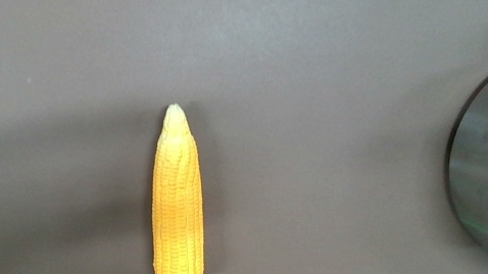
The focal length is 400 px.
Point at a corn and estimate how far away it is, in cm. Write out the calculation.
Pixel: (177, 172)
Edges: (153, 210), (203, 209)
Span in the image = √((203 − 153)² + (210 − 209)²) = 50 px
Actual span ≈ 4.8 cm
Distance = focal length × actual span / span in the image = 400 × 4.8 / 50 = 38.4 cm
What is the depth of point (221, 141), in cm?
39.3
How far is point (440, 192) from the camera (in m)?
0.406
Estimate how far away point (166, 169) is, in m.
0.365
